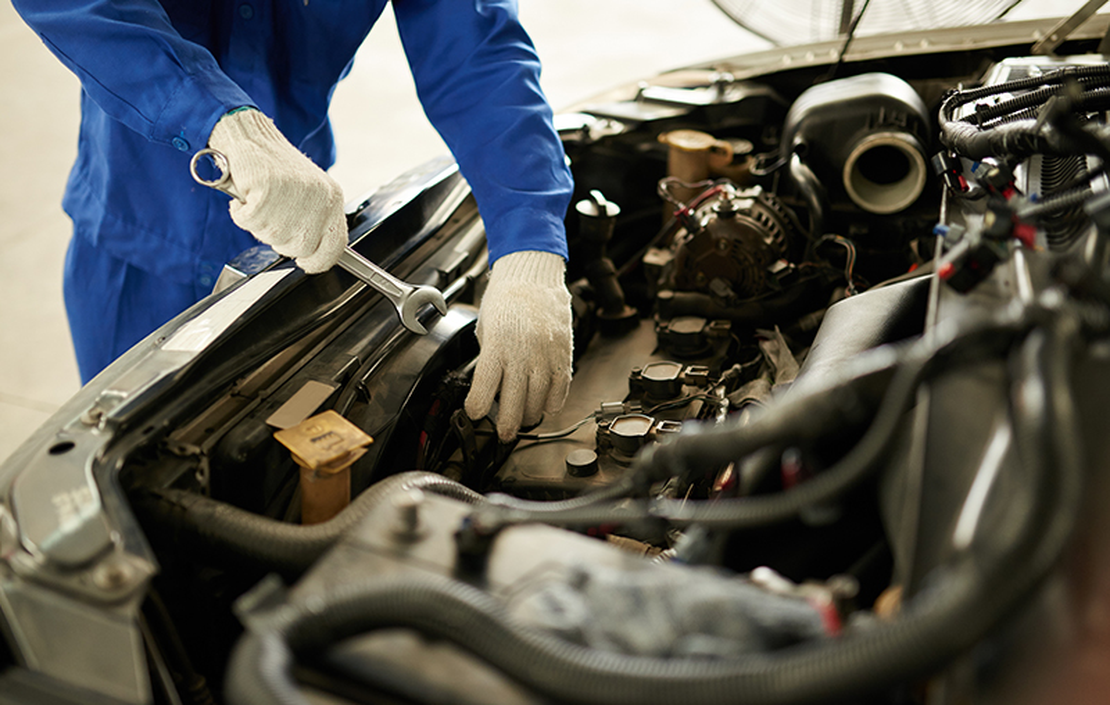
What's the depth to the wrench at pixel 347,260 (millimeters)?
869 millimeters

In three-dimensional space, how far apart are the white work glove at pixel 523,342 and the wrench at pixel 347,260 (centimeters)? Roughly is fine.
16 centimeters

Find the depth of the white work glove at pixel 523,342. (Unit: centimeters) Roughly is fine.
89 centimeters

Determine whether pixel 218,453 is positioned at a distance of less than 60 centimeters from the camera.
no

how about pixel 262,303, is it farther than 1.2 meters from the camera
no

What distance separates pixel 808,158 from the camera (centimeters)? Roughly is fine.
114 centimeters

